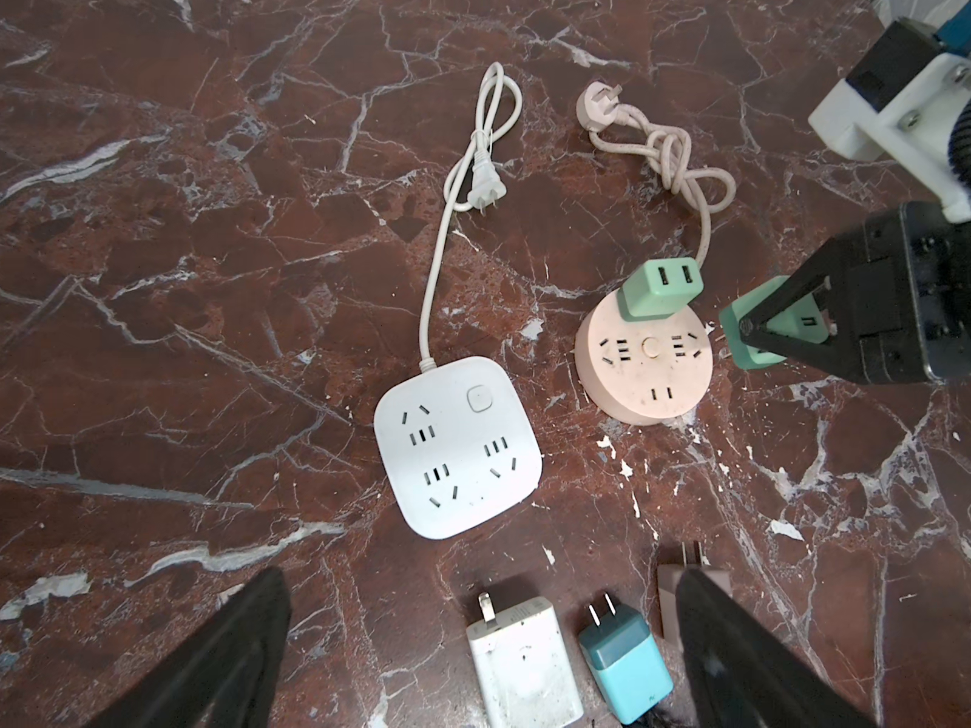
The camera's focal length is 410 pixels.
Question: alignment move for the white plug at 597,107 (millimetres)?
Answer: Right: 106 mm, up: 115 mm.

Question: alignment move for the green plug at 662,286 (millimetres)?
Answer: Right: 120 mm, up: 8 mm.

